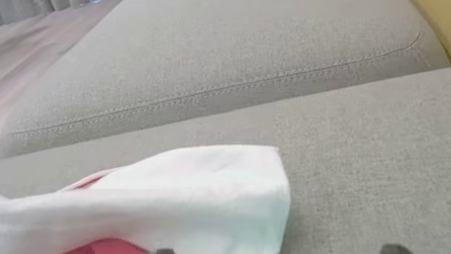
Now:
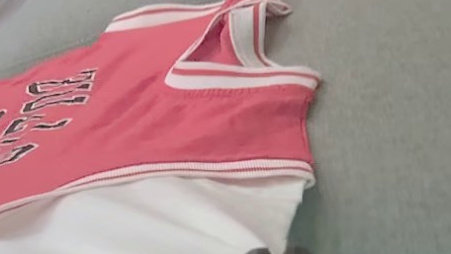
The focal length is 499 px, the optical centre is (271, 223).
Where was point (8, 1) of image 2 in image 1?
[35, 54]
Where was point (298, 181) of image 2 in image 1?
out of view
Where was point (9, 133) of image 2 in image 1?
hidden
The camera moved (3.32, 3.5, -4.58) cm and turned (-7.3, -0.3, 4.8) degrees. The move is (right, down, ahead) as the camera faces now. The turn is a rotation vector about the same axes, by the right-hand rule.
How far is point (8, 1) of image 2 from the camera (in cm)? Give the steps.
Same point in image 1: (35, 54)
Lens distortion: small
Without the rotation = (35, 54) rotated by (7.3, 0.3, -4.8) degrees = (10, 2)
Shift in x = 10 - 8 = 2 px, too small to triangulate
Estimated depth: about 248.1 cm
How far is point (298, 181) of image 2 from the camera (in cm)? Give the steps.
Same point in image 1: out of view, so can't triangulate
Estimated depth: about 19.6 cm
